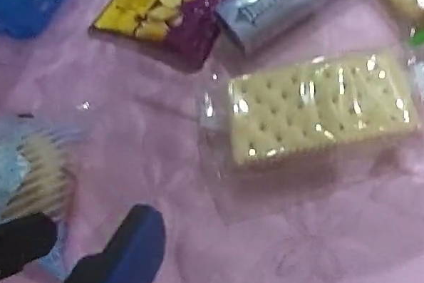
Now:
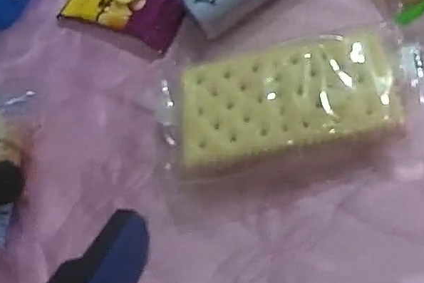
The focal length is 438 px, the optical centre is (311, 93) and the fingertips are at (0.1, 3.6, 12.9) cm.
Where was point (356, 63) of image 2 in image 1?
[380, 78]
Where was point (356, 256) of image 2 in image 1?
[383, 241]
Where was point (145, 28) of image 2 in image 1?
[183, 42]
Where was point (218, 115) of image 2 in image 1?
[263, 119]
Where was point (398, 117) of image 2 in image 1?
[416, 123]
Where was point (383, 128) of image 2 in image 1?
[404, 131]
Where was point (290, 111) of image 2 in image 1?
[327, 116]
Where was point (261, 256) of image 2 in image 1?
[300, 244]
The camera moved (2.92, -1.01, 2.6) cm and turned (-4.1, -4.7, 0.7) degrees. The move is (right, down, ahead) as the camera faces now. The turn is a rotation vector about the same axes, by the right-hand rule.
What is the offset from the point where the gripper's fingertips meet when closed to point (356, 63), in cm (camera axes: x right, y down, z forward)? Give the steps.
Match in image 1: (380, 78)
Lens distortion: small
With the camera's turn undone = (380, 78) rotated by (4.1, 4.7, -0.7) degrees = (417, 45)
Parallax in x = 417 - 356 = 61 px
Pixels from centre = 417 - 311 = 106 px
Depth = (focal length × move right - pixels from centre × move ahead) / parallax = (438 × 2.92 - 106 × 2.6) / 61 = (1278.96 - 275.6) / 61 = 1003.36 / 61 = 16.4 cm
Right of the camera = (x - centre x) × depth / focal length = (356 - 311) × 16.4 / 438 = 1.7 cm
Down from the camera = (y - centre y) × depth / focal length = (63 - 93) × 16.4 / 438 = -1.1 cm
Offset = (right, down, depth) - fingertips = (1.7, -1.1, 16.4) - (0.1, 3.6, 12.9) = (1.6, -4.7, 3.5) cm
Between the fingers? no
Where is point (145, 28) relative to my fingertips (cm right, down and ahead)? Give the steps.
Match in image 1: (183, 42)
Lens distortion: too large to triangulate
Depth by eye ≈ 19.1 cm
Right of the camera ≈ -7.7 cm
Down from the camera ≈ -3.0 cm
Offset = (right, down, depth) - fingertips = (-7.7, -3.0, 19.1) - (0.1, 3.6, 12.9) = (-7.8, -6.6, 6.2) cm
Between the fingers? no
